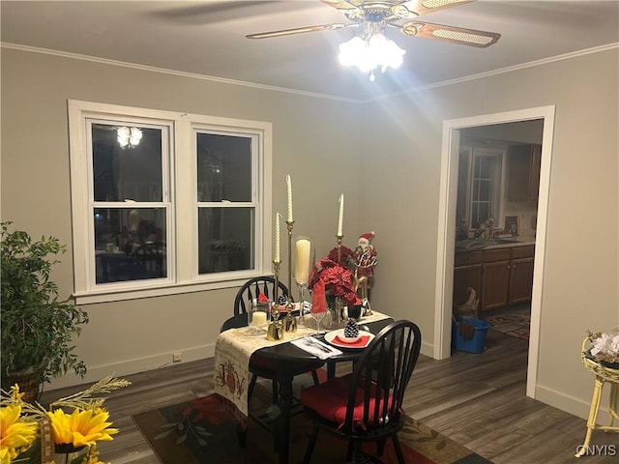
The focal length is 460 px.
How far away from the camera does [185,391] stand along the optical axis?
3.47m

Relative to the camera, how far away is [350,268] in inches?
177

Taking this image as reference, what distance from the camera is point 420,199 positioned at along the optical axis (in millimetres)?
4262

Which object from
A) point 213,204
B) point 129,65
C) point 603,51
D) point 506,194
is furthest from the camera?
point 506,194

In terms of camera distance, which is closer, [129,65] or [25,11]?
[25,11]

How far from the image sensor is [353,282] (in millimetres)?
2785

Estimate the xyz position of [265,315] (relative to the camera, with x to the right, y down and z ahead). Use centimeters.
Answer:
(-25, 47, 262)

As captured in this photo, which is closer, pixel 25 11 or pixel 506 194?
pixel 25 11

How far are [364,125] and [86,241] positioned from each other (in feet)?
9.41

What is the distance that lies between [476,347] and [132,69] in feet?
12.6

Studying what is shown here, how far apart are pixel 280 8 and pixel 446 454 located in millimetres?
2658

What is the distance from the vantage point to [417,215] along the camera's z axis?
4.30 meters

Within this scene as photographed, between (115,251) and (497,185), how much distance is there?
4758mm

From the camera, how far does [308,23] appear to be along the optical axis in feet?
8.56

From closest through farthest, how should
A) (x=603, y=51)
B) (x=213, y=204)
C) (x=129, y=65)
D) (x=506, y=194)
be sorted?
(x=603, y=51), (x=129, y=65), (x=213, y=204), (x=506, y=194)

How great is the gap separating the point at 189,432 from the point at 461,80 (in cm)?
336

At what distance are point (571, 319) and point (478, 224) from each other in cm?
288

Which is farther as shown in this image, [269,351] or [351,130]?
[351,130]

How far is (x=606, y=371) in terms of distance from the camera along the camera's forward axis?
2.57m

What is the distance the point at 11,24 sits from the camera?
269 cm

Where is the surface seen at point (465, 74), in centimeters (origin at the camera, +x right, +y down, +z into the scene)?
(125, -126, 371)

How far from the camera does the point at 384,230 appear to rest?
4.64 m

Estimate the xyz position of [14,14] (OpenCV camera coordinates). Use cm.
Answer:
(-160, -119, 251)
